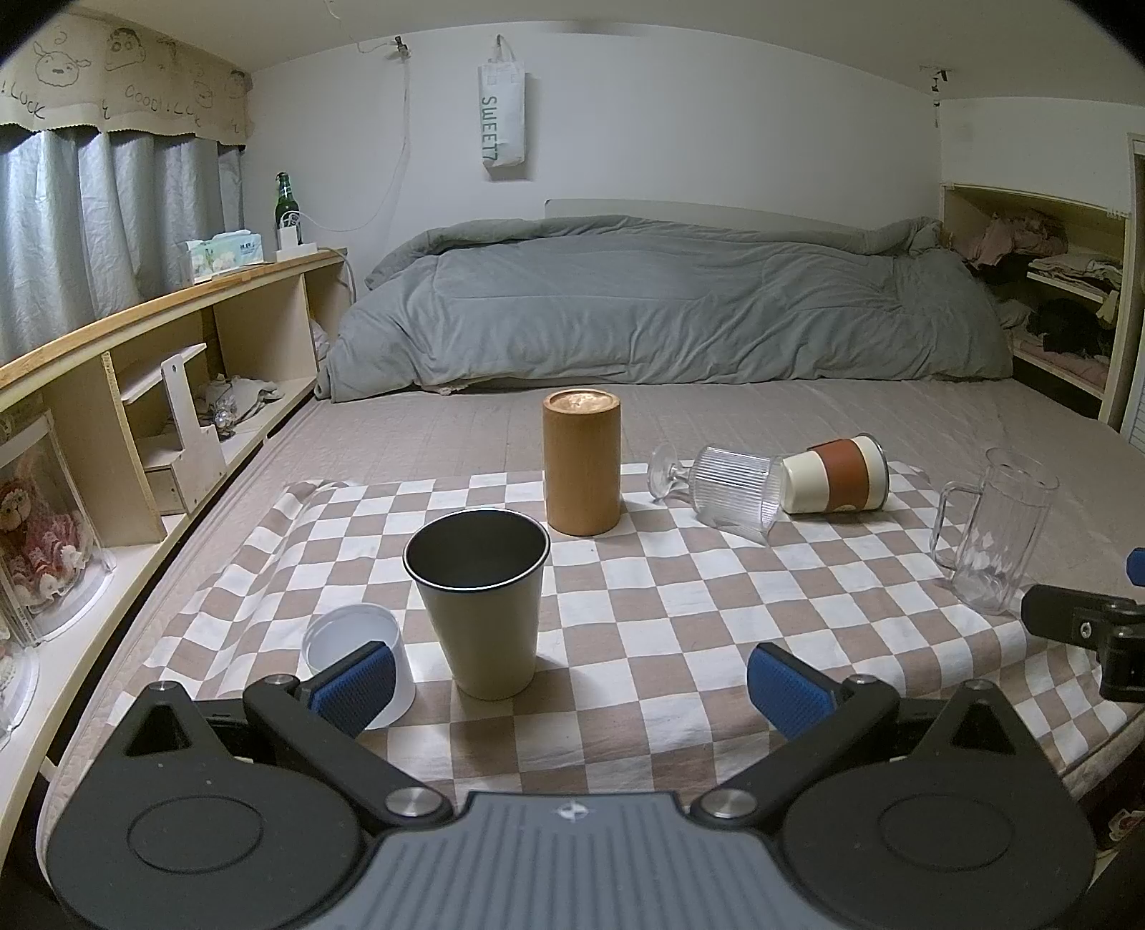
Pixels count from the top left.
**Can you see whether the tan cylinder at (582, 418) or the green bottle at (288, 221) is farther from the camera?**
Farther: the green bottle

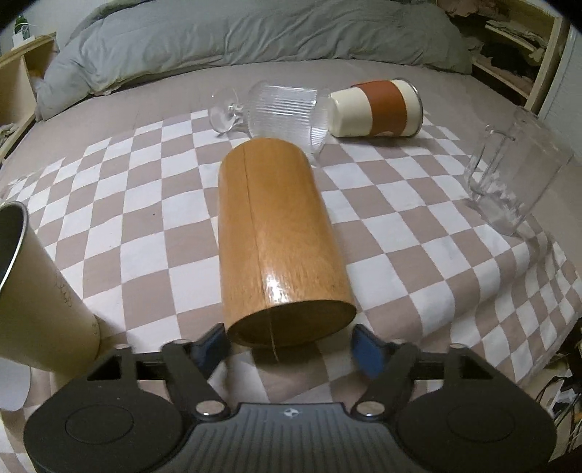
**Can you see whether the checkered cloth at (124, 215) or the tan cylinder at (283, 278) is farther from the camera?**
Farther: the checkered cloth

